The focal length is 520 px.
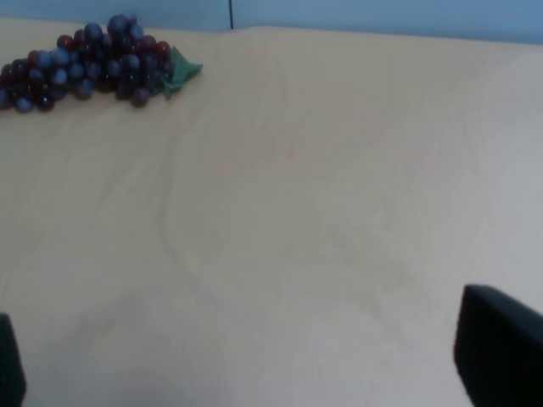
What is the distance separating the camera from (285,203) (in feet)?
1.629

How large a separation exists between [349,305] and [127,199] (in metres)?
0.230

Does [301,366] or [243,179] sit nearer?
[301,366]

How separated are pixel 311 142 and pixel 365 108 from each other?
3.17 inches

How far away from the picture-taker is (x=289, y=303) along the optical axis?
0.434 m

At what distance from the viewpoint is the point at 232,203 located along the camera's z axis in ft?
1.627

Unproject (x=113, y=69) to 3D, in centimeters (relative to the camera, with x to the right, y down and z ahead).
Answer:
(-17.0, -15.2, 54.7)

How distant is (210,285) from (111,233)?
107mm

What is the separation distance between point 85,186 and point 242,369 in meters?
0.240

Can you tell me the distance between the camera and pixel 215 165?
525mm

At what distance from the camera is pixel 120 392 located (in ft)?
1.279

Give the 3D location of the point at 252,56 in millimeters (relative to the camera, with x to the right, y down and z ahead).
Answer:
(-29, -191, 630)

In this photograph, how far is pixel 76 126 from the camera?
555 mm

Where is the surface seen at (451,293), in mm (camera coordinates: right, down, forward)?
(147, 67, 441)

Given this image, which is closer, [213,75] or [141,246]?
[141,246]

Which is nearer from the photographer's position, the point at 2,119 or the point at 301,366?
the point at 301,366

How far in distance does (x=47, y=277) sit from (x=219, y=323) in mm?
154

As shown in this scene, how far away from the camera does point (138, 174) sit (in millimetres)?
517

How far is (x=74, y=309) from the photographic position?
1.410 ft

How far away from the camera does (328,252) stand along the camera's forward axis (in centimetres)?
46.4

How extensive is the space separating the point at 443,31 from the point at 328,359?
0.460 meters
